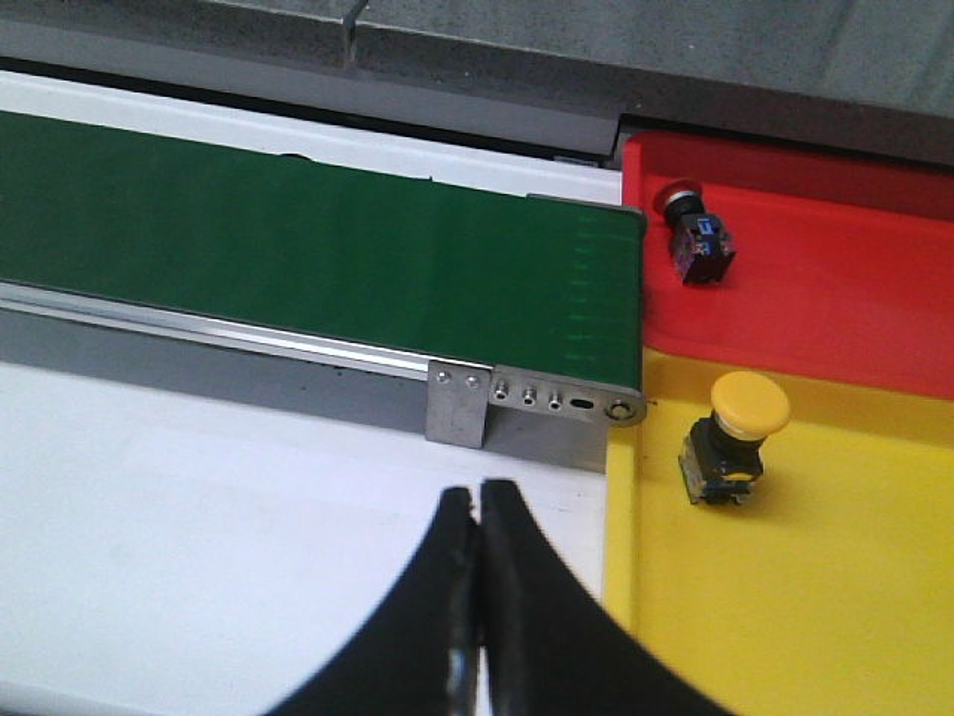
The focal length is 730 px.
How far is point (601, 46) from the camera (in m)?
0.58
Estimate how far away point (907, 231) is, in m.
0.59
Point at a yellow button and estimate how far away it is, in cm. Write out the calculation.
Pixel: (750, 403)
Opposite edges: (734, 372), (765, 435)
Size in pixels = sqrt((765 - 734)^2 + (435 - 372)^2) = 70 px
Actual size ≈ 3.6 cm
Distance from the camera = focal length * actual size / size in pixels = 730 * 3.6 / 70 = 37.5 cm
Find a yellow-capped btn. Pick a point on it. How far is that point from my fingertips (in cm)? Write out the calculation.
Where the fingertips would meet: pixel (490, 542), depth ≈ 11.7 cm
Yellow-capped btn: pixel (720, 461), depth ≈ 37.9 cm
Ahead = object depth - fingertip depth = 37.9 - 11.7 = 26.2 cm
Right of the fingertips ≈ 12.5 cm
Down from the fingertips ≈ 3.0 cm
Straight-line distance = sqrt(ahead^2 + right^2 + down^2) = sqrt(26.2^2 + 12.5^2 + 3.0^2) = 29.2 cm
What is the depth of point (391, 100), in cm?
62.8
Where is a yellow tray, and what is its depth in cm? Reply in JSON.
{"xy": [802, 600], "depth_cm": 37.1}
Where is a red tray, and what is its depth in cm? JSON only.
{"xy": [836, 291], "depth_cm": 53.3}
